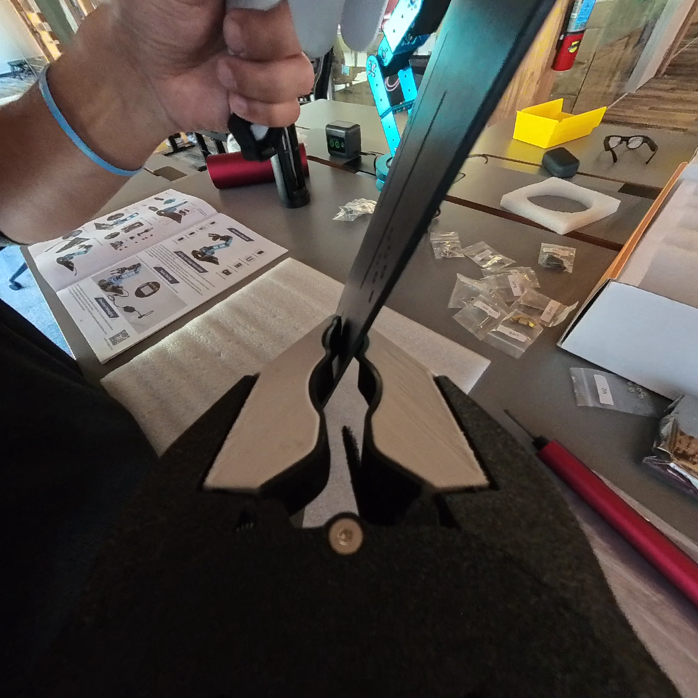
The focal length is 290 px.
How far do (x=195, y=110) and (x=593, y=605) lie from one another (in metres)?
0.286

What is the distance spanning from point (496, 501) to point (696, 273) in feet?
1.216

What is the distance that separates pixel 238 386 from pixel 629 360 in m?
0.330

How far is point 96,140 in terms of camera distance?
207 millimetres

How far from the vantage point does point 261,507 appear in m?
0.059

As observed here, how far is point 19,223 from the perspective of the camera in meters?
0.244

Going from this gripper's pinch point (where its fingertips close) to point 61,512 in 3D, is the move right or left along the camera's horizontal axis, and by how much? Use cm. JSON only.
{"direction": "left", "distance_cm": 16.1}

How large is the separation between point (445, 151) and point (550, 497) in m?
0.077

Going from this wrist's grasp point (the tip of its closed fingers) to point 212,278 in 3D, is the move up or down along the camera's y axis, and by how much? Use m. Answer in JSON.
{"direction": "up", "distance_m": 0.088}

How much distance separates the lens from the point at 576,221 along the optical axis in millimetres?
420

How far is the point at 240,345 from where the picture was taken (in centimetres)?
33.8

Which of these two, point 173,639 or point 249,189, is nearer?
point 173,639

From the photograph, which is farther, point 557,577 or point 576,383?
point 576,383

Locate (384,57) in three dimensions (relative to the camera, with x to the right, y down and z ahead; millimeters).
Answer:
(45, -373, 374)

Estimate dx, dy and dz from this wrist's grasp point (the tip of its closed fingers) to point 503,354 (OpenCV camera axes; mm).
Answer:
(161, 21, 150)

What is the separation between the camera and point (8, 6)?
452.4cm

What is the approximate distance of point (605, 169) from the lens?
1.102 meters

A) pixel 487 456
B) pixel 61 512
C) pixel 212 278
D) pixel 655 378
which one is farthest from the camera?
pixel 212 278

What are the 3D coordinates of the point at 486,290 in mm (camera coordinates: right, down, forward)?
(167, -72, 357)

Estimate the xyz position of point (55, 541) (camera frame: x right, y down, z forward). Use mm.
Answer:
(-156, 102, 156)

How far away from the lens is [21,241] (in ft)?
0.877

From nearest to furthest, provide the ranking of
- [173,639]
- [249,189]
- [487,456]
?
[173,639] → [487,456] → [249,189]

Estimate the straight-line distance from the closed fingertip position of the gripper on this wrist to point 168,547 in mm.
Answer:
116

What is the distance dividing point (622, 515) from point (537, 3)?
0.883 ft

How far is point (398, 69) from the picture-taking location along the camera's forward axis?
406 mm

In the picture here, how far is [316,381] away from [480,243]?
0.423m

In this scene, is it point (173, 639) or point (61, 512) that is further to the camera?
point (61, 512)
